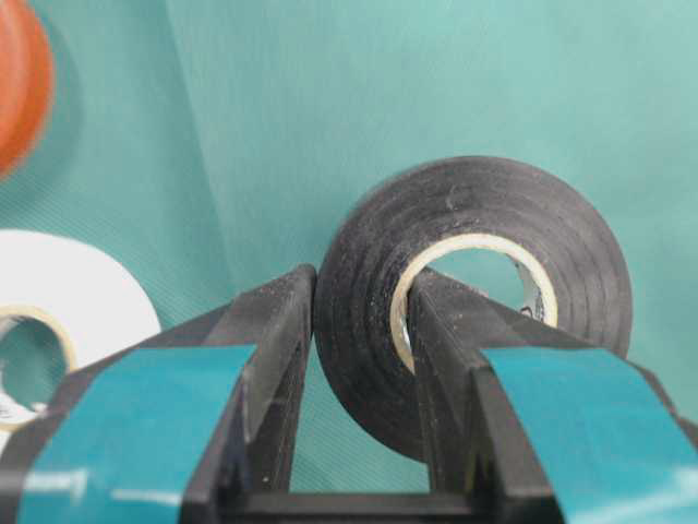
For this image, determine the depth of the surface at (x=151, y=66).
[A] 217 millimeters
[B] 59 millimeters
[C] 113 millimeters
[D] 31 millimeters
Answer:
[A] 217 millimeters
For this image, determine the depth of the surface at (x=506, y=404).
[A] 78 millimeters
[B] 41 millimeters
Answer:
[A] 78 millimeters
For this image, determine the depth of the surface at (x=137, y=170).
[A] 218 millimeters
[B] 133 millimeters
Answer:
[A] 218 millimeters
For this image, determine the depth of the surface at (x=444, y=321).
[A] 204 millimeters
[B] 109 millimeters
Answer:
[B] 109 millimeters
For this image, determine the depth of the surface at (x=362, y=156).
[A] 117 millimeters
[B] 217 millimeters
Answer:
[B] 217 millimeters
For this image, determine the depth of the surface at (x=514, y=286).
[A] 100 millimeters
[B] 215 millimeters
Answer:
[B] 215 millimeters
